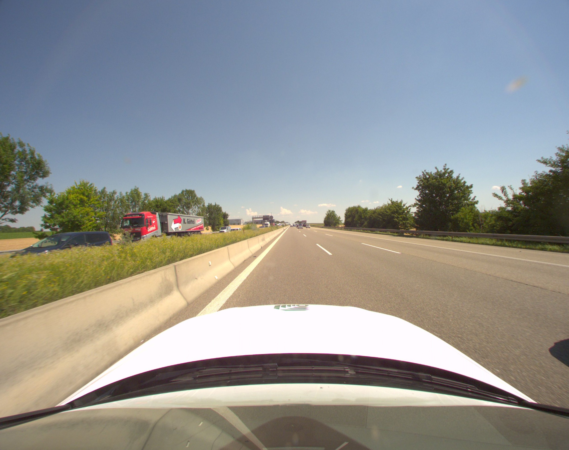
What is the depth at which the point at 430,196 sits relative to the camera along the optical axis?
24919mm

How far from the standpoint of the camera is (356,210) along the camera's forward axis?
54.3 metres

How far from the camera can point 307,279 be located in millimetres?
6002

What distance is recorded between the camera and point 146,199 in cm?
3503

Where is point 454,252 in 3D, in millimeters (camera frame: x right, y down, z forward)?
(8643, 1475, 11111)

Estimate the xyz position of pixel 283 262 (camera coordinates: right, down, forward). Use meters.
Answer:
(-0.20, 1.57, 8.66)

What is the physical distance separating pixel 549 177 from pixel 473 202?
9.79 meters

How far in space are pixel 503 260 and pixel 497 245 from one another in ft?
24.4

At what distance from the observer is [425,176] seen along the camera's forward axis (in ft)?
82.8

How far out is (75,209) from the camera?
24.4 metres

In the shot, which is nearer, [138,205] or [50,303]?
[50,303]

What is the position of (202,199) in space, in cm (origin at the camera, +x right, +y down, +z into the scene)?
(-2205, -603, 5435)

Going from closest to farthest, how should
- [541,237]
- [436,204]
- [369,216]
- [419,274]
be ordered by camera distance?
[419,274], [541,237], [436,204], [369,216]

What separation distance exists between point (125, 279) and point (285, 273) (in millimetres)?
4523

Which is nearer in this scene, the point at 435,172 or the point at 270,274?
the point at 270,274

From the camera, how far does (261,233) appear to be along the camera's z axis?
18.2 metres

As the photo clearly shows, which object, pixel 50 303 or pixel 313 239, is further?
pixel 313 239

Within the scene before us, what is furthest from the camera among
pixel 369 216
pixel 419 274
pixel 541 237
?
pixel 369 216

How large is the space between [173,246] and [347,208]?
61360 millimetres

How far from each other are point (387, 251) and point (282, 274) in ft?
25.8

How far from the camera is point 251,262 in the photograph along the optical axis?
8.89 m

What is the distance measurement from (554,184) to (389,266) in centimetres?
1421

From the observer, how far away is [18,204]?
18.9 m
